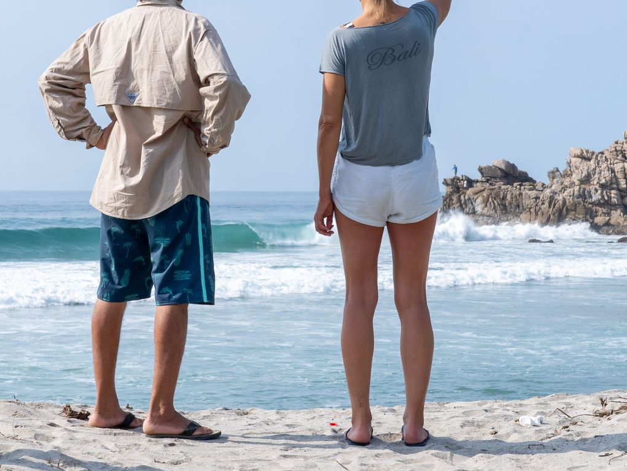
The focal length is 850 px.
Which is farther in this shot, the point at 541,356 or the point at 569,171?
the point at 569,171

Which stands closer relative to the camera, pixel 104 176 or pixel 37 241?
pixel 104 176

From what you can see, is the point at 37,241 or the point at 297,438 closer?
the point at 297,438

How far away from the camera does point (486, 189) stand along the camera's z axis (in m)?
38.9

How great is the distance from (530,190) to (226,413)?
34.9 m

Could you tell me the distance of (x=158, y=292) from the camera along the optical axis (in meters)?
3.75

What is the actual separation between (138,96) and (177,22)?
37 centimetres

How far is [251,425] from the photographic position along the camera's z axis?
451 cm

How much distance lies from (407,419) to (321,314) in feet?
19.5

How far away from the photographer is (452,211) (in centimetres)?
3889

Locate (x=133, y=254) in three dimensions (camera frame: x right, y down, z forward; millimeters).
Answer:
(-821, 88, 3837)

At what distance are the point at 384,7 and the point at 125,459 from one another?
2211 mm

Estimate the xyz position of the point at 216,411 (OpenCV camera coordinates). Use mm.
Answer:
(-558, 1002, 4941)

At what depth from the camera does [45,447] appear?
3379mm

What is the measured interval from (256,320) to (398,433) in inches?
203

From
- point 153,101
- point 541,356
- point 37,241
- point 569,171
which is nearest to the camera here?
point 153,101

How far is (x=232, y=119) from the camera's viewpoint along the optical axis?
360 centimetres

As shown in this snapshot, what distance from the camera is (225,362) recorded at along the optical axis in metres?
6.85

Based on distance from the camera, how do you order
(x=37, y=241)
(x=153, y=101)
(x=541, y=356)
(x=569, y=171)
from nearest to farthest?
(x=153, y=101)
(x=541, y=356)
(x=37, y=241)
(x=569, y=171)

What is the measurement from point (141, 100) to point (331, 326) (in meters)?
5.64

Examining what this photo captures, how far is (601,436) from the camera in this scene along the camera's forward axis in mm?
4188

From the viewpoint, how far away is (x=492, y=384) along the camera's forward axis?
6218 millimetres

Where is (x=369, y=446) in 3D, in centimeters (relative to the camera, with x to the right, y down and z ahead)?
(24, 94, 397)
